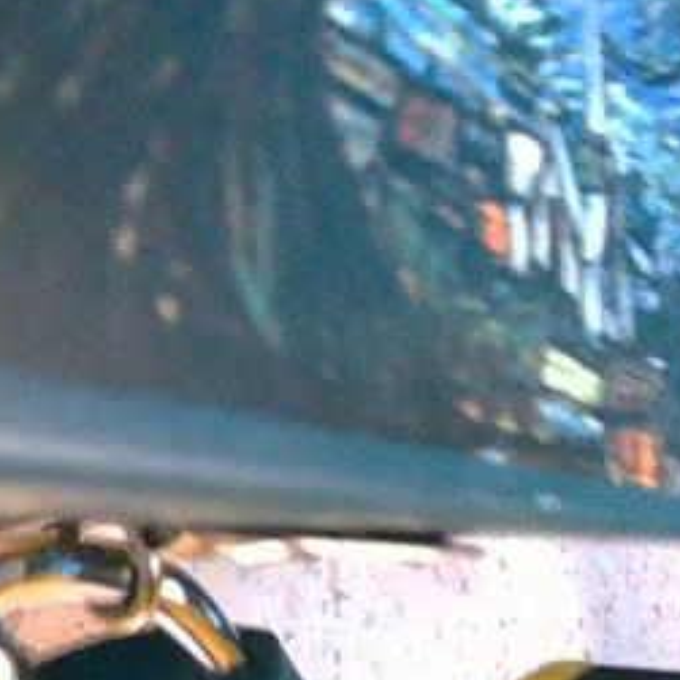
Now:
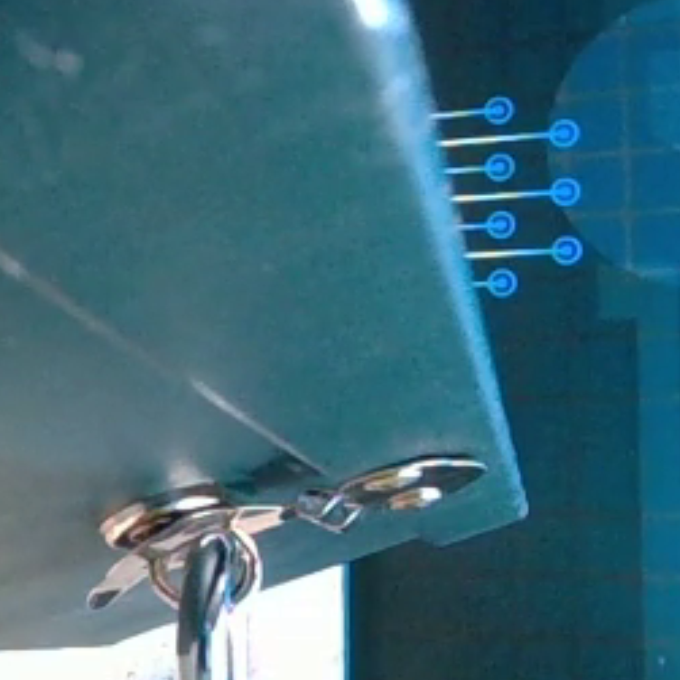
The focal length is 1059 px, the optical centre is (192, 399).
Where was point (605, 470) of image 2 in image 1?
out of view
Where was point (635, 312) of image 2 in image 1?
out of view
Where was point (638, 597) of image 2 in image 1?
out of view
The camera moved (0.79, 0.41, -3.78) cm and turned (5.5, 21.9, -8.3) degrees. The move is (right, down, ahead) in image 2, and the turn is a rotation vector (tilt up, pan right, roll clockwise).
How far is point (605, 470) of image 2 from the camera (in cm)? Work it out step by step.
In image 1: out of view, so can't triangulate
Estimated depth ≈ 63.8 cm
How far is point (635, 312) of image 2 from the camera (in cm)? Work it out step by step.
In image 1: out of view, so can't triangulate
Estimated depth ≈ 63.8 cm
